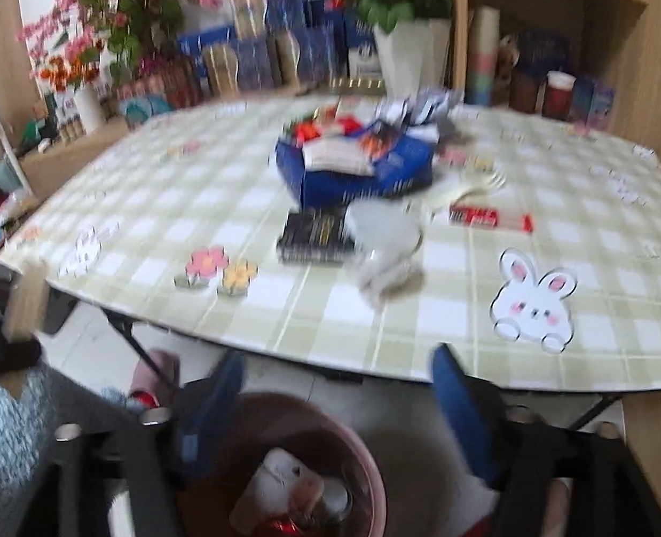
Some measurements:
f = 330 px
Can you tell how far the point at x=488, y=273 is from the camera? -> around 245 millimeters
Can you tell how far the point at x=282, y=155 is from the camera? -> around 346 millimeters
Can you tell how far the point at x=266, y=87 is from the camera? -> around 814 millimeters
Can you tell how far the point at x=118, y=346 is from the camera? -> around 814 millimeters
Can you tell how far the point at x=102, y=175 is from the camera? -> around 496 millimeters
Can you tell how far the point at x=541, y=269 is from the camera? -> around 240 millimeters
